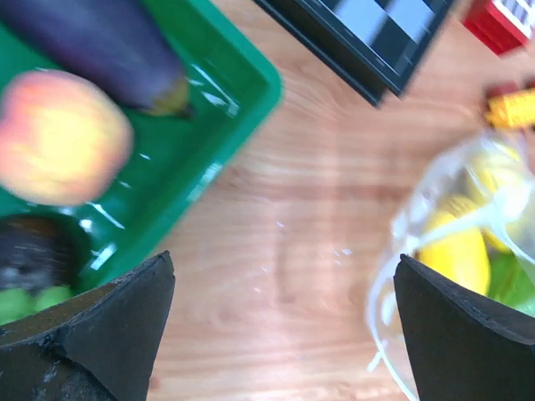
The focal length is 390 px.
the toy car at (x=526, y=105) L/R	Right.
side shift to align with the eggplant at (x=91, y=44)	11.0 cm to the left.
